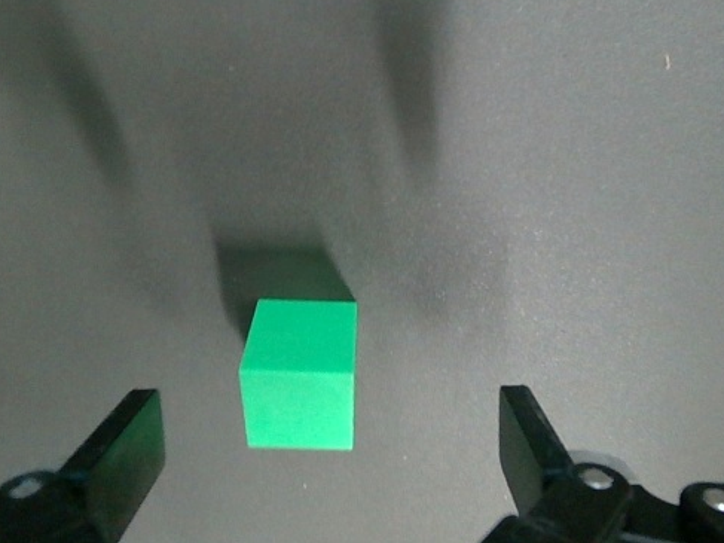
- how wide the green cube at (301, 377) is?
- That'd be about 3.5cm.
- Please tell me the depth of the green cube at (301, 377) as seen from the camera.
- It's about 17.2cm away.
